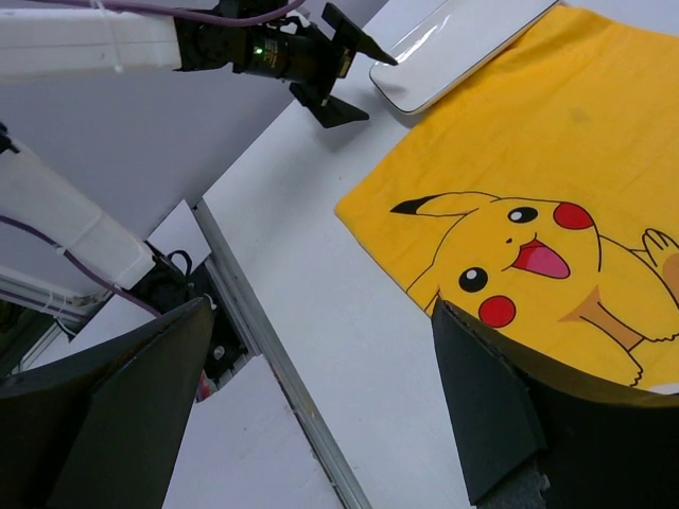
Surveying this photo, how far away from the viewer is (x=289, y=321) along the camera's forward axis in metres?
0.555

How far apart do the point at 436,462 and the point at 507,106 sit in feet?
1.369

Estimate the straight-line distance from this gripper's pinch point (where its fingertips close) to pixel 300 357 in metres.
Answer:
0.386

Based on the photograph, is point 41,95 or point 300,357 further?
point 41,95

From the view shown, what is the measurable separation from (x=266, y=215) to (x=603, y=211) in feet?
1.532

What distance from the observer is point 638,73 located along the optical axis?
43.9 centimetres

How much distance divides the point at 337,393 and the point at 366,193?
0.883ft

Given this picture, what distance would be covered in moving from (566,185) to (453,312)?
37.4 cm

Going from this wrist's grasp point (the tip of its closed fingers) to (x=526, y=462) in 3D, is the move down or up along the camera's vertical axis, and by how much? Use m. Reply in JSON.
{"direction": "down", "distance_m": 0.021}

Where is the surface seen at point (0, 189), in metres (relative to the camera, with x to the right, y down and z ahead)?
(-0.320, -0.068, 0.387)

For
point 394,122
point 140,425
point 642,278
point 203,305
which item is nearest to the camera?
point 140,425

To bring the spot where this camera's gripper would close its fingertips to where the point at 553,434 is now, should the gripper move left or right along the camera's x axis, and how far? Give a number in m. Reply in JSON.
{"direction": "right", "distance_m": 0.042}

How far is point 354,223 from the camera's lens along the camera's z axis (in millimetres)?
565

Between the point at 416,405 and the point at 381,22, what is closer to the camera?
the point at 416,405

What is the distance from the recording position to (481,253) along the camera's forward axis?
44.8 cm

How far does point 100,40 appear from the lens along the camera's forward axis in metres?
0.377

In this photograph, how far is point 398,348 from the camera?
0.454 meters

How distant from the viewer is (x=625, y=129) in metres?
0.421

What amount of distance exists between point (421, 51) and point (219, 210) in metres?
0.436

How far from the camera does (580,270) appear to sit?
387 mm

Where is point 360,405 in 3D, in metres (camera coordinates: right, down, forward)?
(0.022, 0.157, 0.450)

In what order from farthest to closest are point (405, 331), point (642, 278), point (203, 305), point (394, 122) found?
point (394, 122) > point (405, 331) > point (642, 278) > point (203, 305)

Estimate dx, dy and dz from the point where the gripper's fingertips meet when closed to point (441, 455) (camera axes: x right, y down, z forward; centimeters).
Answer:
(10.1, 16.5, 23.5)

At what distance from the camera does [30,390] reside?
65 mm

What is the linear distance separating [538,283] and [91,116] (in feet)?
2.333

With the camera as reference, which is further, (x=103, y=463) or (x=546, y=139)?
(x=546, y=139)

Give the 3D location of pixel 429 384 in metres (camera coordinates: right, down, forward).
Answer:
(0.090, 0.125, 0.420)
